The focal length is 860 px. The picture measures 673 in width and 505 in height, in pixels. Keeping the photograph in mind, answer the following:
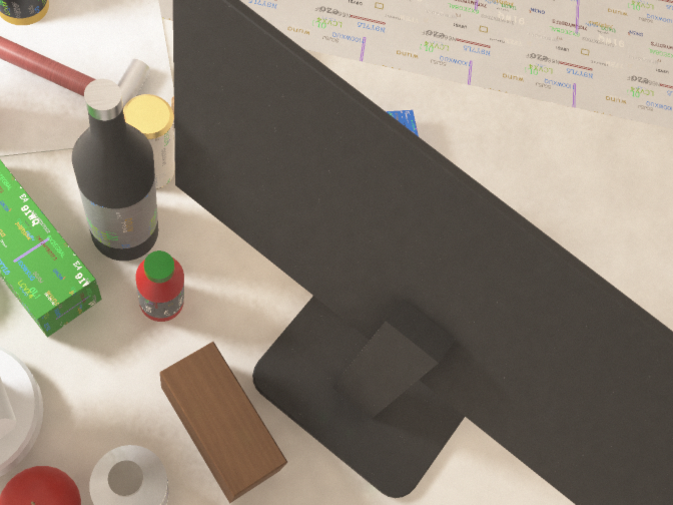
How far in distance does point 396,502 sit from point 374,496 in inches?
0.99

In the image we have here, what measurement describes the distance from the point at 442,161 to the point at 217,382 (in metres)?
0.423

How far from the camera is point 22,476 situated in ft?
2.698

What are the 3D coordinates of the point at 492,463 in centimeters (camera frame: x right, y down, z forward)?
(17.5, 23.7, 96.4)

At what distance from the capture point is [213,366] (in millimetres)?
869

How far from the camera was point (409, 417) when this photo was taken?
95.7 centimetres

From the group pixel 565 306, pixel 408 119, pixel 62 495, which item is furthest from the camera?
pixel 408 119

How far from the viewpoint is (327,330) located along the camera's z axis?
0.976 meters

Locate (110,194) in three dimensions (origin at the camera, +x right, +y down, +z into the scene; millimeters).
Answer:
(-212, -54, 806)

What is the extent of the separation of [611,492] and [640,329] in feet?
0.907

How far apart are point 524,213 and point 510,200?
24 mm

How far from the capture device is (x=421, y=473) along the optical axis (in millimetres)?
937

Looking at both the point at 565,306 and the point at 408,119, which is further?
the point at 408,119

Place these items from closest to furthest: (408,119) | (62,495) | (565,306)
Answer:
(565,306) < (62,495) < (408,119)

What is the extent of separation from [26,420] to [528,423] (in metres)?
0.493

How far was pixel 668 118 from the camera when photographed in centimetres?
222.0

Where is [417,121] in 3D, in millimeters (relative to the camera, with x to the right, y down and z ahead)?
(104, -168, 1104)

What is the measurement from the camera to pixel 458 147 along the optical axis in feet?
3.612

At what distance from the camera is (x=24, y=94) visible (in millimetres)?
1023

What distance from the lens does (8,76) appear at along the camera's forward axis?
1.028 metres

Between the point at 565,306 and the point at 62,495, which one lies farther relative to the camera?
the point at 62,495

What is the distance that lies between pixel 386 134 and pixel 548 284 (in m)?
0.142
